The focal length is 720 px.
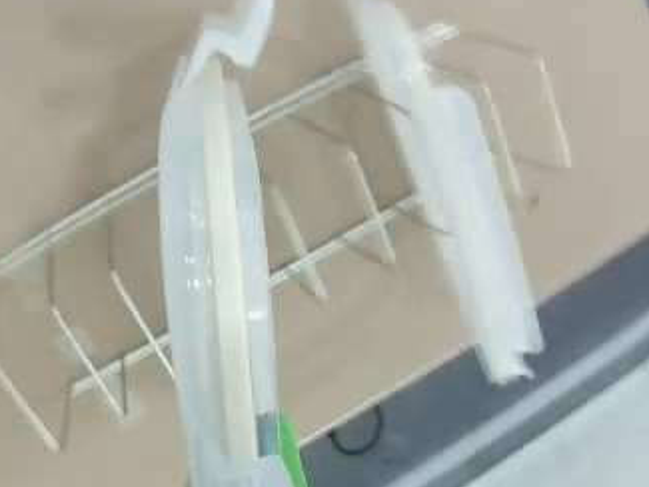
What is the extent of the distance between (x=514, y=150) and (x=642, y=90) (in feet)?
0.360

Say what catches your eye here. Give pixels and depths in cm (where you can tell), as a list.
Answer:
- clear plastic lid [222, 276]
- rack [110, 336]: 41.2 cm

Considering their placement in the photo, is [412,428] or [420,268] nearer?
[420,268]

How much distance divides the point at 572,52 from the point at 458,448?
4.268ft

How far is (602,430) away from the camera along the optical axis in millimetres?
1645

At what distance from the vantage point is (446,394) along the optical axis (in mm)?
1550

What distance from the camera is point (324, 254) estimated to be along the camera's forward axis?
1.424 feet

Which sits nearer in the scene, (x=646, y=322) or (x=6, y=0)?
(x=6, y=0)

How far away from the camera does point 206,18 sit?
0.382m

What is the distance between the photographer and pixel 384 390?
467 millimetres

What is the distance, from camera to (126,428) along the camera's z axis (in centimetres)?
42.6

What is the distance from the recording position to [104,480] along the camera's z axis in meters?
0.430

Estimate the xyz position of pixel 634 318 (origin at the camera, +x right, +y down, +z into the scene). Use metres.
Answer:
(0.757, 0.170, 1.654)

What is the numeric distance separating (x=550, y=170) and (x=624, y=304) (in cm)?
132.5

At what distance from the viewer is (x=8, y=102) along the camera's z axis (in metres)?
0.366

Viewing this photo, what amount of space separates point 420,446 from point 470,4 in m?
1.297

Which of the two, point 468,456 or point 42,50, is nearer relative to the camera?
point 42,50

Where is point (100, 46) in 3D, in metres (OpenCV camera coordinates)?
(-0.120, -0.109, 0.372)
